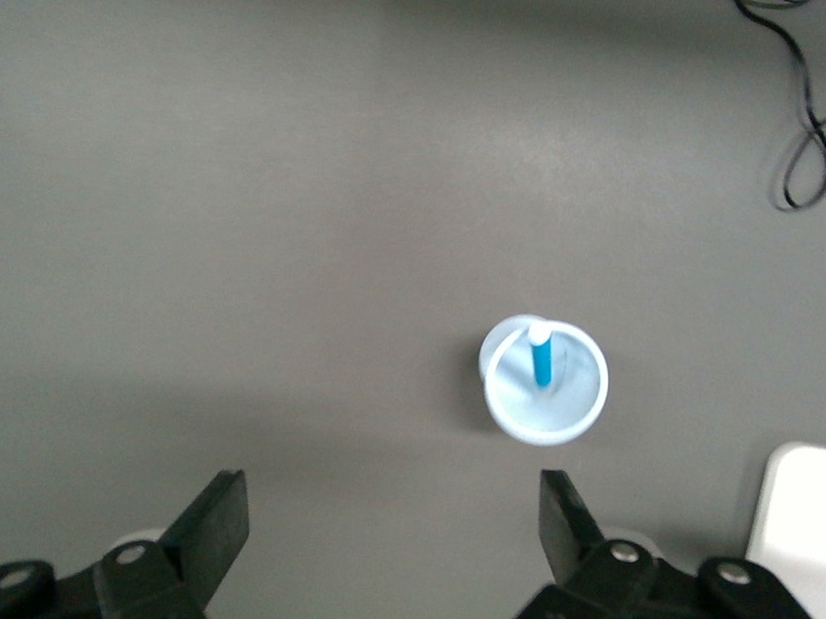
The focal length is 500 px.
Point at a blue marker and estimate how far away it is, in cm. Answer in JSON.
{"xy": [542, 359], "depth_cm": 37.6}
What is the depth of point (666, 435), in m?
0.47
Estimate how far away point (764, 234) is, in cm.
45.1
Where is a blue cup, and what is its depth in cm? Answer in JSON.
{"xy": [568, 400], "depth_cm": 40.5}
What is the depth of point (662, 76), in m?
0.44
